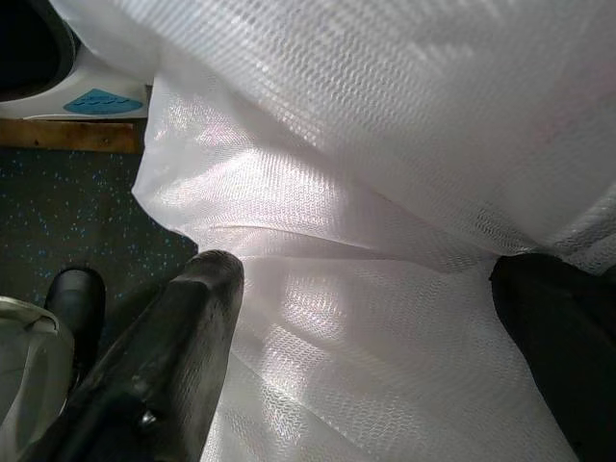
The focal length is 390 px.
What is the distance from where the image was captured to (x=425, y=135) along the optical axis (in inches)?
2.68

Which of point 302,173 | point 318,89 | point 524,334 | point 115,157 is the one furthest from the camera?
point 115,157

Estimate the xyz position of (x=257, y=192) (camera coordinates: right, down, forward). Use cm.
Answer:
(-2.0, -1.3, 15.2)

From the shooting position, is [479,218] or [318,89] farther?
[479,218]

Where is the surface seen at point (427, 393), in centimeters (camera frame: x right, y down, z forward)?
(2.9, 4.1, 9.6)

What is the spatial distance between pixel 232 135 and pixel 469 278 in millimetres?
102

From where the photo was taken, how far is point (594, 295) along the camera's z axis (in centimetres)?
7.0

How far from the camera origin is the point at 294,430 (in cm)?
10.1

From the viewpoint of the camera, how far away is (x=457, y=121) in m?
0.066

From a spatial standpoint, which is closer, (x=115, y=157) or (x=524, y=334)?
(x=524, y=334)

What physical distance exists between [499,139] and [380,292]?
6.2 cm

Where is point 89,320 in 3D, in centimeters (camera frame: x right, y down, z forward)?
(-31.2, 13.3, 54.9)

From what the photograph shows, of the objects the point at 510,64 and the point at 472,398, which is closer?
the point at 510,64

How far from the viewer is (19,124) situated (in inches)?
21.52

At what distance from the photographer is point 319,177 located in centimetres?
12.7

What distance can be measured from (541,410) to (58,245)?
615 mm

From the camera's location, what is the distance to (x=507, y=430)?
8.7 cm

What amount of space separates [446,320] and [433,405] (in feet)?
0.078

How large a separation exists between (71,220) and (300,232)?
53.2 centimetres

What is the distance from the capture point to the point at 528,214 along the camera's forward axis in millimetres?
85

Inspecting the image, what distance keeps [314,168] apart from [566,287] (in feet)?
0.256

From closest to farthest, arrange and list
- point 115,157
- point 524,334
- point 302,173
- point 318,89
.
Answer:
point 318,89, point 524,334, point 302,173, point 115,157

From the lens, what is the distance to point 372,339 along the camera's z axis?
0.111m
